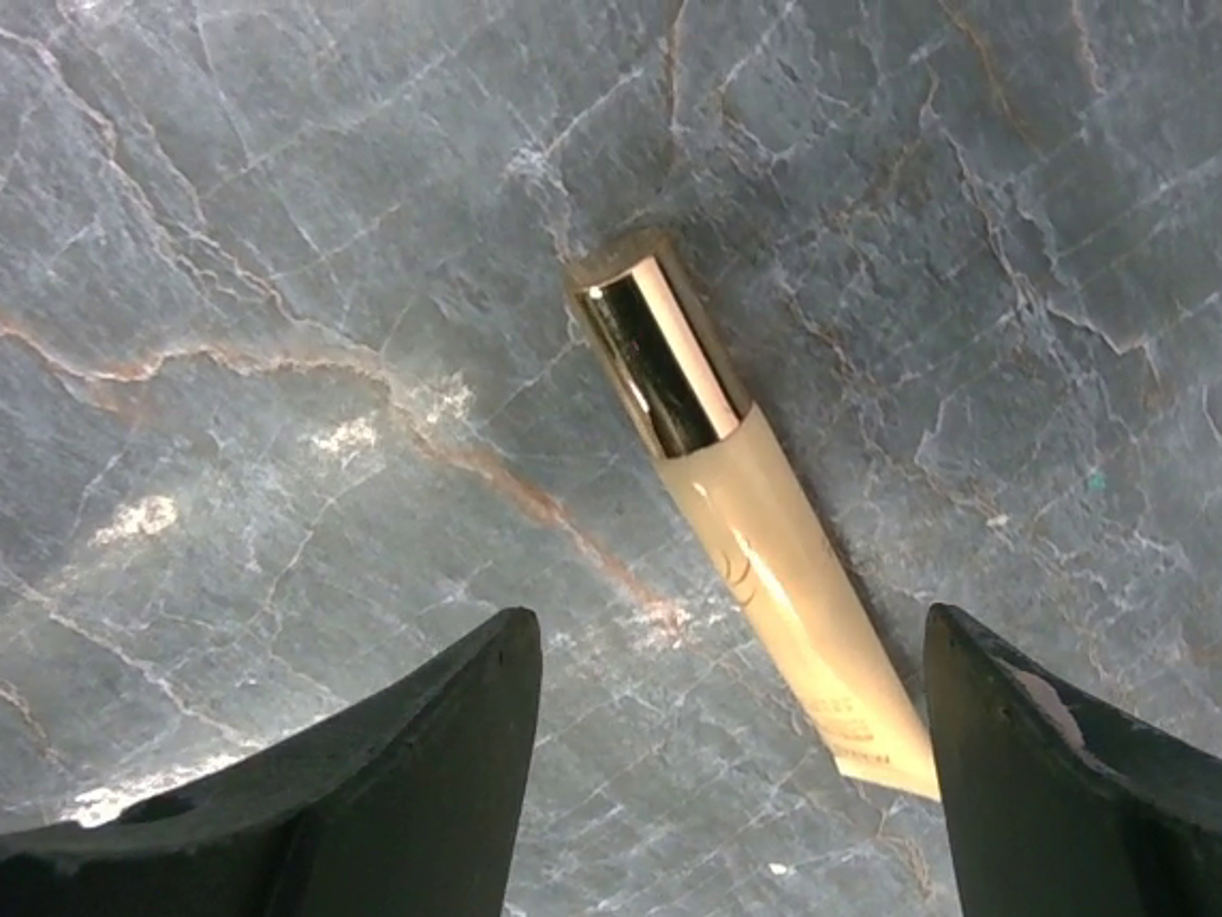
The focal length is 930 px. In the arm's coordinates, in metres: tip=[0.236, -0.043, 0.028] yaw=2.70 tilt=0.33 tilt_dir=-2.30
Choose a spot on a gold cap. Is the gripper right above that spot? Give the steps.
Gold cap: at (633, 298)
Spot straight below the gripper: (723, 606)
Offset right in the picture ≈ -0.011 m
Offset up in the picture ≈ 0.054 m
Picture right, in the arm's axes = (cos(yaw), sin(yaw)) = (cos(2.70), sin(2.70)) = (-0.904, 0.427)
Picture up, in the arm's axes = (-sin(yaw), cos(yaw)) = (-0.427, -0.904)
Move = offset right × picture right + offset up × picture up = -0.011 × (-0.904, 0.427) + 0.054 × (-0.427, -0.904) = (-0.013, -0.054) m
Target = tip + move = (0.236, -0.043) + (-0.013, -0.054) = (0.223, -0.097) m
Length of the move = √((-0.013)² + (-0.054)²) = 0.056 m
Lined up (within 0.02 m)? 0.056 ≥ 0.02, so no
